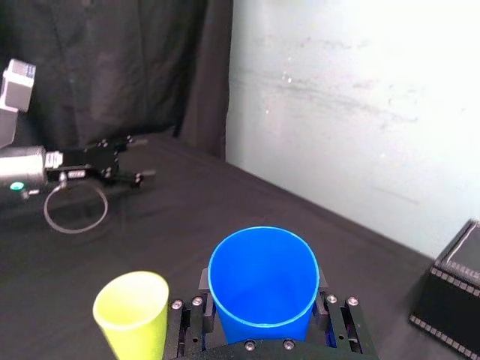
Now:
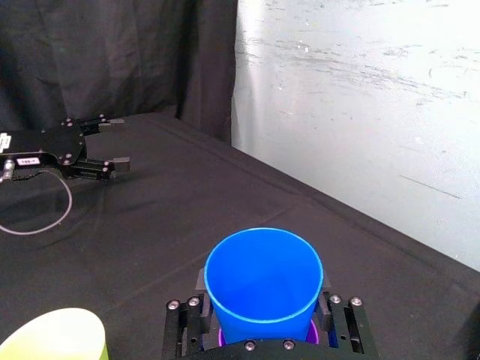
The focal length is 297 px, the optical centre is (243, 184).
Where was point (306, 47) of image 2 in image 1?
[289, 78]
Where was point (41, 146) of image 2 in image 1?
[86, 162]
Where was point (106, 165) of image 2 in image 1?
[137, 177]
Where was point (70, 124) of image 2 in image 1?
[105, 144]
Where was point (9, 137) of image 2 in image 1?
[61, 155]
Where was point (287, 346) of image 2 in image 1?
on the gripper
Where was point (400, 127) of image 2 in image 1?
[368, 145]
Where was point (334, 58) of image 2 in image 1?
[313, 88]
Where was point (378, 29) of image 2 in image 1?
[347, 66]
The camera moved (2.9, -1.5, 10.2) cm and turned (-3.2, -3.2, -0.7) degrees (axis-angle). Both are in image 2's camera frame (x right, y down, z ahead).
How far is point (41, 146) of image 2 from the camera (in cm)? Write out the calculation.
Same point in image 1: (86, 162)
Lens distortion: small
Corrected for the turn = (86, 162) rotated by (3.2, 3.2, 0.7) degrees = (106, 144)
Shift in x = 106 − 41 = 65 px
Pixels from centre = 106 − 243 = -137 px
Depth = (focal length × move right − pixels from centre × move ahead) / shift = (297 × 2.9 − (-137) × 10.2) / 65 = (861.3 − (-1397.4)) / 65 = 2258.7 / 65 = 34.7 cm
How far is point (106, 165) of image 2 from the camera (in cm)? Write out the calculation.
Same point in image 1: (137, 177)
Lens distortion: small
Corrected for the turn = (137, 177) rotated by (3.2, 3.2, 0.7) degrees = (155, 159)
Shift in x = 155 − 106 = 49 px
Pixels from centre = 155 − 243 = -88 px
Depth = (focal length × move right − pixels from centre × move ahead) / shift = (297 × 2.9 − (-88) × 10.2) / 49 = (861.3 − (-897.6)) / 49 = 1758.9 / 49 = 35.9 cm
